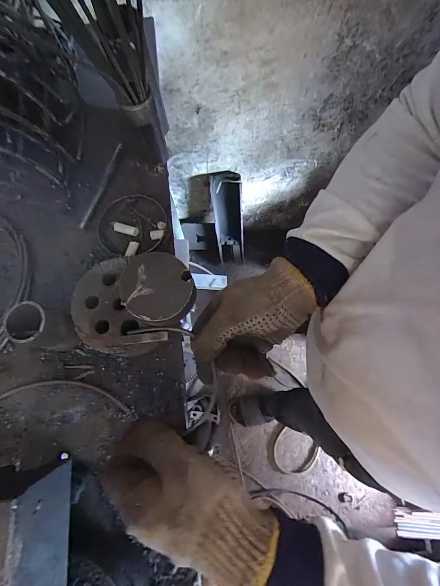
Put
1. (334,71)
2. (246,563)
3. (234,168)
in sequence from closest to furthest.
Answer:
(246,563) < (334,71) < (234,168)

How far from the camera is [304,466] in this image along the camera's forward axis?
3.586 feet

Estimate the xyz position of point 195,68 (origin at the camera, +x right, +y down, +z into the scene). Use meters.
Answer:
(-0.052, -0.482, 0.632)

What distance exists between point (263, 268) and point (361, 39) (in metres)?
0.831

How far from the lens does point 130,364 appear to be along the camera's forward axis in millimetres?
347

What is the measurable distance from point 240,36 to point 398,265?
59.9 centimetres

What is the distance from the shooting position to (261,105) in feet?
2.400

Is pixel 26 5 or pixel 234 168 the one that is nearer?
pixel 26 5

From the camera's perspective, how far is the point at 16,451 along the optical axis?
32.5cm

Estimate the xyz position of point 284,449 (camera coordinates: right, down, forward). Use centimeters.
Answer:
(24.1, 58.6, 110.6)

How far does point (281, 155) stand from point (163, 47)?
1.456 ft

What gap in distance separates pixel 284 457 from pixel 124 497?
1036mm

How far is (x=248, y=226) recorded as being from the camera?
124.6 cm

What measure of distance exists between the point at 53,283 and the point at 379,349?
14.99 inches

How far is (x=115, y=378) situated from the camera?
0.343 meters

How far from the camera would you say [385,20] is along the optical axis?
0.582m

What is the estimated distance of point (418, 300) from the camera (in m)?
0.213

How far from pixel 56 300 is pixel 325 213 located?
0.336 meters

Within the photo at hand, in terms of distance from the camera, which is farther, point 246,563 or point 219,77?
point 219,77

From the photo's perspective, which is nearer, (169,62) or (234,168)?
(169,62)

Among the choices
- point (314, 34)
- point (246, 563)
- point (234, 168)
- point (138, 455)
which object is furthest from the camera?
point (234, 168)

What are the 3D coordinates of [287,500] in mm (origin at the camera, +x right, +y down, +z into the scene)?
(241, 738, 1045)

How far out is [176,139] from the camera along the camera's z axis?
2.628ft
